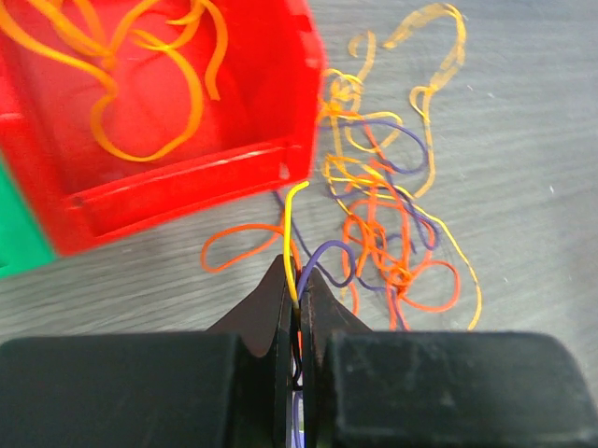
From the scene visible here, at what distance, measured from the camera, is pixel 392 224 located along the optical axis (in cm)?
26.1

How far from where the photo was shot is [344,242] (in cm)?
24.5

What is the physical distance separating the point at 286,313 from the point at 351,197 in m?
0.161

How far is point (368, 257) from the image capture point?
0.825 feet

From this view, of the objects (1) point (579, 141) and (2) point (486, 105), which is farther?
(1) point (579, 141)

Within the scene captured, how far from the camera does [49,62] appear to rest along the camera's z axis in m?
0.197

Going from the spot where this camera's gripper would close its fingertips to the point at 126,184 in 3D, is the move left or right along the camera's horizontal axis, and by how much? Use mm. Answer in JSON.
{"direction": "left", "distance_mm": 69}

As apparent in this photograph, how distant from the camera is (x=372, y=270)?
0.823 ft

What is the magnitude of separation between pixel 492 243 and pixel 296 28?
0.212m

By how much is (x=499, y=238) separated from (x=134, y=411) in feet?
1.009

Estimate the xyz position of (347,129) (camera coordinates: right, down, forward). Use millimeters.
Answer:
(31, -60, 257)

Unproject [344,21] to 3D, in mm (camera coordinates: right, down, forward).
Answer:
(30, -135, 267)

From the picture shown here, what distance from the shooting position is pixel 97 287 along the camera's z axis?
0.195 meters

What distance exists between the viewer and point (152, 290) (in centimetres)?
20.4

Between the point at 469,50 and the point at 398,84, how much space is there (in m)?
0.078

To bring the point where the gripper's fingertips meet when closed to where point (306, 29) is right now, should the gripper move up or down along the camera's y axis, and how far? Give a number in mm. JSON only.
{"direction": "up", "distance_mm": 98}

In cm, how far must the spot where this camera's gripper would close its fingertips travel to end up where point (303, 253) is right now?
8.6

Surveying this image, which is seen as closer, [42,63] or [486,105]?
[42,63]

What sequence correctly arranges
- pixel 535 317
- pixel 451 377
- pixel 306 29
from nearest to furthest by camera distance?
pixel 451 377, pixel 306 29, pixel 535 317

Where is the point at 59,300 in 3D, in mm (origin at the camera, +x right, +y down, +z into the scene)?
(-112, 35, 189)

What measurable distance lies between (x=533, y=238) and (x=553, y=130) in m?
0.098

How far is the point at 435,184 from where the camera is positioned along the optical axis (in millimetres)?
278

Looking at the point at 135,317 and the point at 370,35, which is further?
the point at 370,35

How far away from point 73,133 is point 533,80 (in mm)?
339

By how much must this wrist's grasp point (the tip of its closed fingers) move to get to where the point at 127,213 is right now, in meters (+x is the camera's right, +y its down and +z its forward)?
(-0.071, -0.023, 0.020)

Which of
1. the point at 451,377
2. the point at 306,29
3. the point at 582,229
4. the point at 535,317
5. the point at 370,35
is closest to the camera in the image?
the point at 451,377

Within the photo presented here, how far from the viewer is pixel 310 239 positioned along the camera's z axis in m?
0.238
